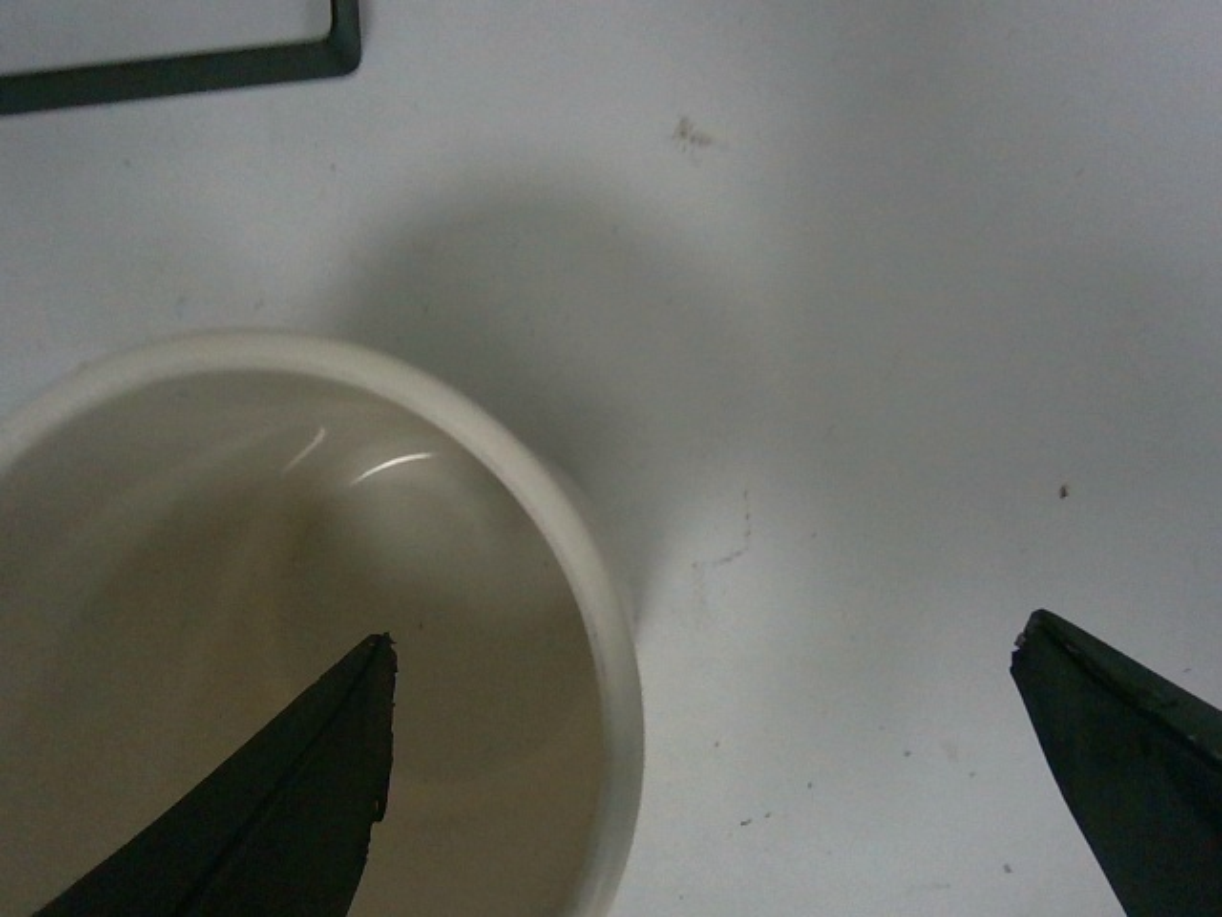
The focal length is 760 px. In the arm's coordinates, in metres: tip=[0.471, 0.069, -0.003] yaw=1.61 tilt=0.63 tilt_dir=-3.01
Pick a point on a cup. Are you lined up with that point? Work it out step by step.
Cup: pixel (210, 577)
Spot straight below the gripper: (666, 602)
Offset right in the picture ≈ -0.092 m
Offset up in the picture ≈ 0.005 m
Picture right, in the arm's axes = (cos(yaw), sin(yaw)) = (cos(1.61), sin(1.61)) = (-0.039, 0.999)
Picture up, in the arm's axes = (-sin(yaw), cos(yaw)) = (-0.999, -0.039)
Move = offset right × picture right + offset up × picture up = -0.092 × (-0.039, 0.999) + 0.005 × (-0.999, -0.039) = (-0.001, -0.092) m
New position = tip + move = (0.471, 0.069) + (-0.001, -0.092) = (0.470, -0.023) m
Distance to move = √((-0.001)² + (-0.092)²) = 0.092 m
Lined up (within 0.02 m)? 0.092 ≥ 0.02, so no
